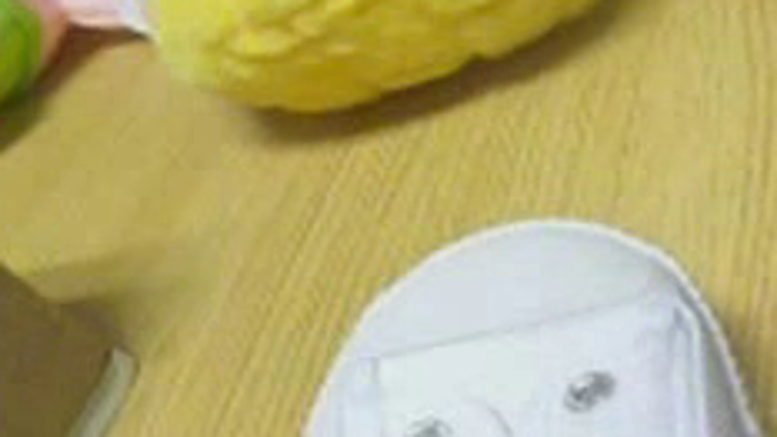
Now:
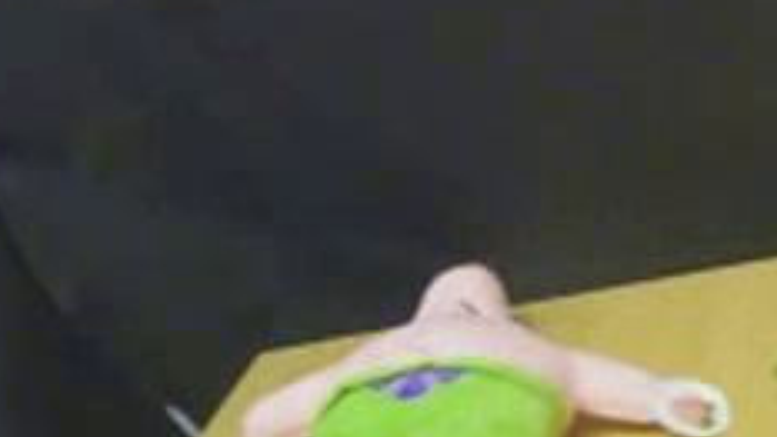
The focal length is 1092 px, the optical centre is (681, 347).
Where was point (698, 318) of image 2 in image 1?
out of view
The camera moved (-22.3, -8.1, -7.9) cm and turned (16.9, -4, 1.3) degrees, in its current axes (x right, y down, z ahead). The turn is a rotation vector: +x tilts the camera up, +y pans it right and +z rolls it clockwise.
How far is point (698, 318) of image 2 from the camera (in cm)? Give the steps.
Same point in image 1: out of view, so can't triangulate
Depth: about 69.0 cm
